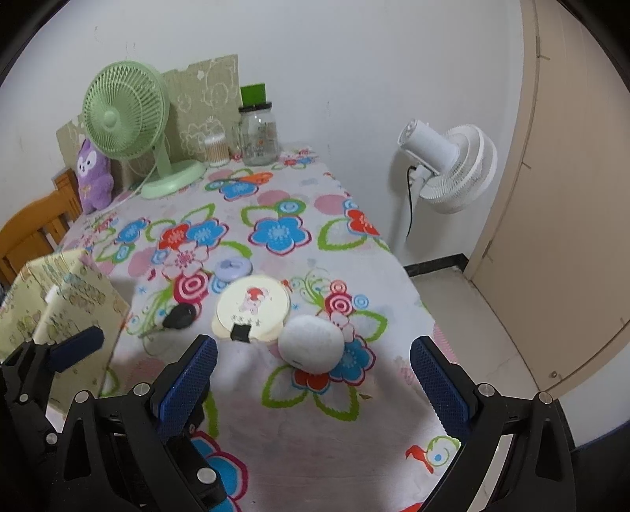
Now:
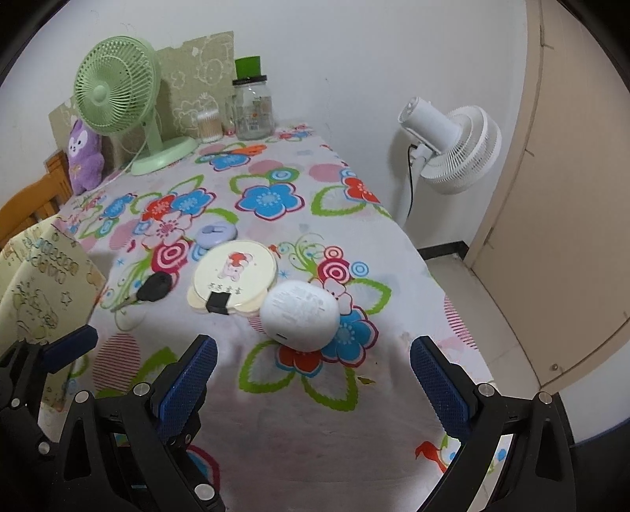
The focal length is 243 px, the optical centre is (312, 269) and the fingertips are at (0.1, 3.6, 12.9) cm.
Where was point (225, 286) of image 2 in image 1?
[245, 319]
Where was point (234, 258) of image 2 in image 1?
[252, 293]
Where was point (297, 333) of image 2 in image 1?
[310, 359]
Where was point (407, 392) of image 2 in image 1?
[399, 406]
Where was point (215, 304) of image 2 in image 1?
[238, 334]
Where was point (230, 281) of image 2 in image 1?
[250, 314]
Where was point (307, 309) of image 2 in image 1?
[317, 340]
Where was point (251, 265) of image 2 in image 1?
[267, 299]
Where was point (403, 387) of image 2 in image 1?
[396, 402]
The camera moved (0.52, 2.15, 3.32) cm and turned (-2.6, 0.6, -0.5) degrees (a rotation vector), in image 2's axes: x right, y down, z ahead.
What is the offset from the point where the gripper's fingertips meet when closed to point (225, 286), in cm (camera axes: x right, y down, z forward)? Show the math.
Same point in image 1: (245, 319)
Lens distortion: small
Corrected for the turn = (245, 319) rotated by (2.6, -0.6, 0.5) degrees = (242, 307)
Parallax in y = 307 - 286 = 21 px
Pixels from centre = 307 - 269 = 38 px
Depth = (focal length · move down - pixels from centre · move ahead) / parallax = (243 · 2.15 - 38 · 3.32) / 21 = (522.45 - 126.16) / 21 = 396.29 / 21 = 18.9 cm
Right of the camera ≈ -7.2 cm
Down from the camera ≈ 1.4 cm
Offset = (right, down, depth) - fingertips = (-7.2, 1.4, 18.9) - (0.1, 3.6, 12.9) = (-7.3, -2.2, 6.0) cm
If I closed now, would that point be between the fingertips? no
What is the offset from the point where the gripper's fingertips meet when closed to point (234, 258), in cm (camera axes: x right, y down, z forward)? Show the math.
Same point in image 1: (252, 293)
Lens distortion: small
Corrected for the turn = (252, 293) rotated by (2.6, -0.6, 0.5) degrees = (249, 281)
Parallax in y = 281 - 258 = 23 px
Pixels from centre = 281 - 269 = 12 px
Depth = (focal length · move down - pixels from centre · move ahead) / parallax = (243 · 2.15 - 12 · 3.32) / 23 = (522.45 - 39.84) / 23 = 482.61 / 23 = 21.0 cm
Right of the camera ≈ -7.0 cm
Down from the camera ≈ -1.0 cm
Offset = (right, down, depth) - fingertips = (-7.0, -1.0, 21.0) - (0.1, 3.6, 12.9) = (-7.1, -4.6, 8.1) cm
If I closed now, would that point be between the fingertips? no
